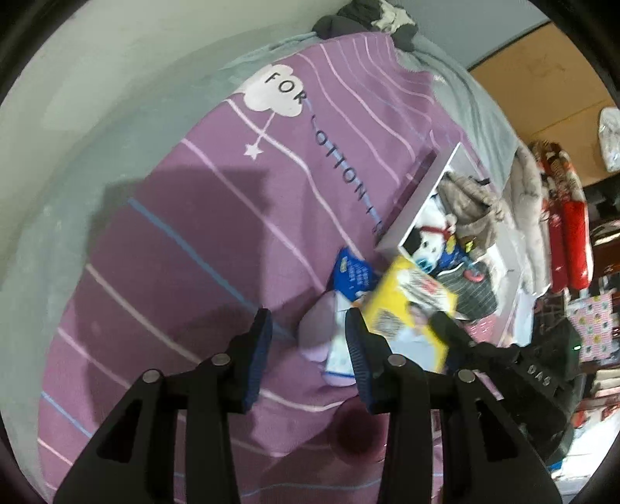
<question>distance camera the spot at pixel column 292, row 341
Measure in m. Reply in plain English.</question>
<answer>About 0.139 m from the camera.</answer>
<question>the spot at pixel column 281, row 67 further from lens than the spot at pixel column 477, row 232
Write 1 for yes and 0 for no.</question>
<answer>0</answer>
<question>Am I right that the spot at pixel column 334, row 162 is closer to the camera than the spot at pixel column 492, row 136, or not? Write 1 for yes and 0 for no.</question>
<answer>1</answer>
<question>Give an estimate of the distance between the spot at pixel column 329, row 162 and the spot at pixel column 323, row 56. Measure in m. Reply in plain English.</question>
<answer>Around 0.121 m, point to point.</answer>
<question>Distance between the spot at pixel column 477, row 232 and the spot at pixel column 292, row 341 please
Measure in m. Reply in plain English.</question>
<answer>Just about 0.246 m.</answer>
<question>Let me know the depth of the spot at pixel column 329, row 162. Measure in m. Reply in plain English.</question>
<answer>Around 0.170 m.</answer>
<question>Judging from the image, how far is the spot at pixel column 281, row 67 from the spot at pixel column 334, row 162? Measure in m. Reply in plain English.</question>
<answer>That's roughly 0.089 m.</answer>
